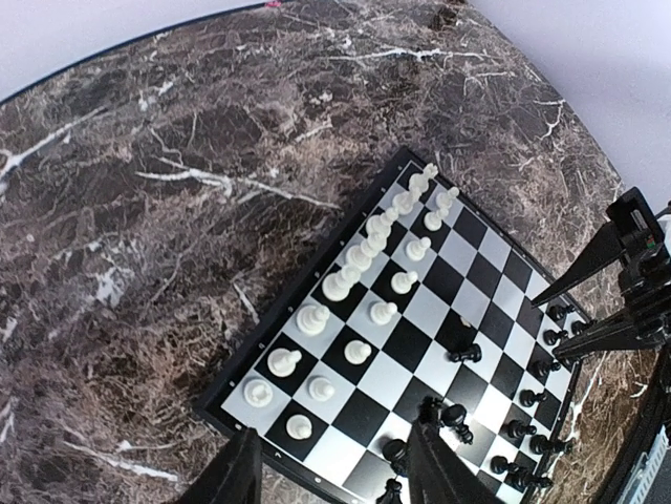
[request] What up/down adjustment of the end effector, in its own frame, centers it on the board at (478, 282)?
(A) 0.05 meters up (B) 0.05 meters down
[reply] (B) 0.05 meters down
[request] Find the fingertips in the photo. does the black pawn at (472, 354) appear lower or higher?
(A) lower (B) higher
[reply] (B) higher
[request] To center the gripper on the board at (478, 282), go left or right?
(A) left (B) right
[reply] (B) right
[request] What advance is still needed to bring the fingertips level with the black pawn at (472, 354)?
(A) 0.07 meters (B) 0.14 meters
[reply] (B) 0.14 meters
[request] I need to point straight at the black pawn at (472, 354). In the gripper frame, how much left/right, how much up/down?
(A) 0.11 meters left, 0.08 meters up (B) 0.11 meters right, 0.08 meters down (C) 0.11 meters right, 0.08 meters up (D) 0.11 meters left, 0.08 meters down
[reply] (B) 0.11 meters right, 0.08 meters down
